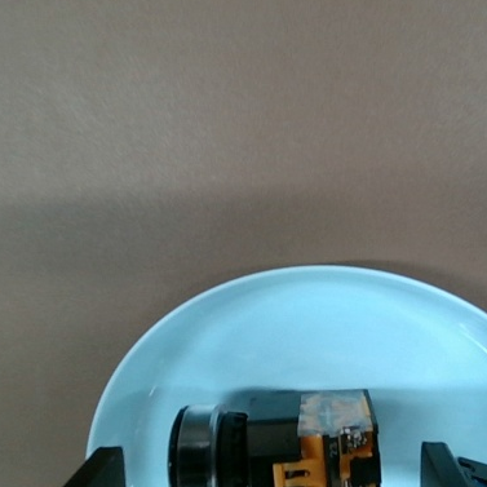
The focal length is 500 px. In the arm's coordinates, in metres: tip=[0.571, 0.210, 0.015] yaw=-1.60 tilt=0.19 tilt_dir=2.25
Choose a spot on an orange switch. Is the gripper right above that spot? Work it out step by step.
Orange switch: pixel (277, 454)
Where the gripper would land: (276, 454)
Offset right in the picture ≈ 0.003 m
Offset up in the picture ≈ 0.007 m
Picture right, in the arm's axes = (cos(yaw), sin(yaw)) = (cos(-1.60), sin(-1.60)) = (-0.029, -1.000)
Picture up, in the arm's axes = (-sin(yaw), cos(yaw)) = (1.000, -0.029)
Move = offset right × picture right + offset up × picture up = 0.003 × (-0.029, -1.000) + 0.007 × (1.000, -0.029) = (0.007, -0.003) m
Goal = tip + move = (0.571, 0.210) + (0.007, -0.003) = (0.578, 0.207) m
Distance to move = √(0.007² + (-0.003)²) = 0.008 m
Lined up (within 0.02 m)? 0.008 < 0.02, so yes
